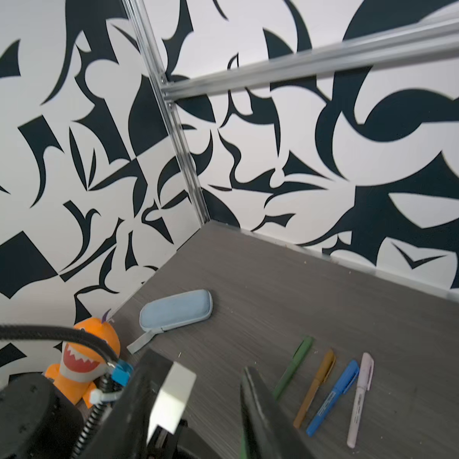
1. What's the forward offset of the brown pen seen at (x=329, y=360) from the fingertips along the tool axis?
Approx. 0.247 m.
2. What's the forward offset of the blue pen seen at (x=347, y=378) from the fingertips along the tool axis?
Approx. 0.217 m.
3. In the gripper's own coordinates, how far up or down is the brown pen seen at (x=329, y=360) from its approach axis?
Down: 0.301 m.
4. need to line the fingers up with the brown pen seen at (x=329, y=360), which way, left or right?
right
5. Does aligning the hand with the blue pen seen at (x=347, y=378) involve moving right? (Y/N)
Y.
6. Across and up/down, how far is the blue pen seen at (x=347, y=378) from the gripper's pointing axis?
Right: 0.241 m, down: 0.303 m.
